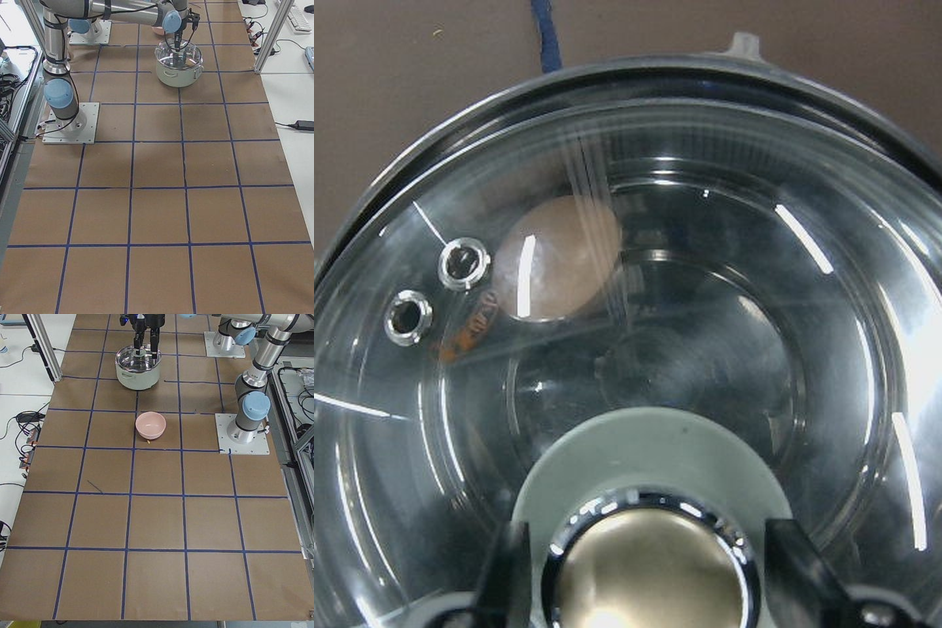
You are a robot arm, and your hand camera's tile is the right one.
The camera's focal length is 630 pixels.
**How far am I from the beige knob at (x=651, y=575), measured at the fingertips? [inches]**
1.0 inches.

